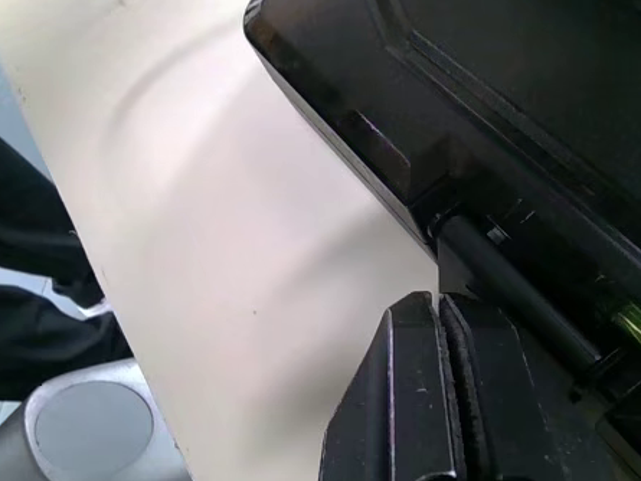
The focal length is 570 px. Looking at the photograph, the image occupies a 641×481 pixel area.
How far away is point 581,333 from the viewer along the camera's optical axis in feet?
0.244

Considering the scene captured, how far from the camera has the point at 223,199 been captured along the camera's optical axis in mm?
170

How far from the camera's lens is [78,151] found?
0.694 ft

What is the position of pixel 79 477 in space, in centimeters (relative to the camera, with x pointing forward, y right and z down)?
(28.6, -12.0, 11.9)

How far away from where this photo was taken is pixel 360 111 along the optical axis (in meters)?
0.104

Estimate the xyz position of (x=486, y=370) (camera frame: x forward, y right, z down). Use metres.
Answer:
(0.067, 0.020, 0.016)

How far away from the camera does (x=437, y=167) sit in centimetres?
9.2

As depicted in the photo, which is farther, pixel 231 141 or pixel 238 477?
pixel 231 141

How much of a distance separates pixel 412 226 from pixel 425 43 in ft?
0.106

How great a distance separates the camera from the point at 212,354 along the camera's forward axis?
0.147 metres

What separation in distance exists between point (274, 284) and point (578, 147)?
8.8 centimetres

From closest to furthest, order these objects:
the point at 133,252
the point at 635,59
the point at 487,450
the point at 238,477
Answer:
the point at 487,450, the point at 635,59, the point at 238,477, the point at 133,252

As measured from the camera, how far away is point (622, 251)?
7.2cm

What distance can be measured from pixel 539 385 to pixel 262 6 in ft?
0.340

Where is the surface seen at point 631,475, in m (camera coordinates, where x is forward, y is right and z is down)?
(0.080, 0.046, 0.035)

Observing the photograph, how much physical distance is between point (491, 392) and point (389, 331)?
0.016 meters

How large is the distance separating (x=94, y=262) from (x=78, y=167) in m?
0.043

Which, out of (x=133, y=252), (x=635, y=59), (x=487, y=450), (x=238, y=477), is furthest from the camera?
(x=133, y=252)

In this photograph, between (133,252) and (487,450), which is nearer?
(487,450)

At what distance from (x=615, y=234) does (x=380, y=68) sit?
5.1cm

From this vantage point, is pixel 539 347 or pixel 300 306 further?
pixel 300 306

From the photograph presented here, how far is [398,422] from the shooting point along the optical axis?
0.200 feet

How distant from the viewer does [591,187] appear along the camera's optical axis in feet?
0.254
